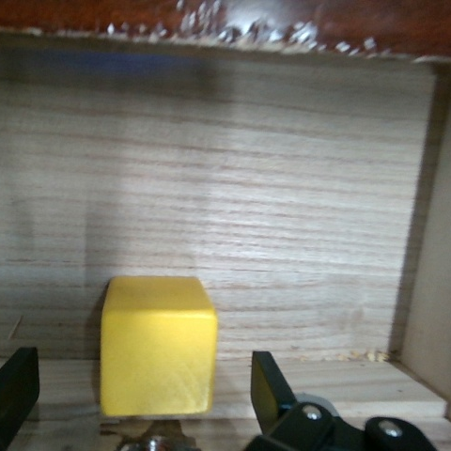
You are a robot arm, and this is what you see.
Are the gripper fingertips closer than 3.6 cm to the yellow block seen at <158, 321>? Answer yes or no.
Yes.
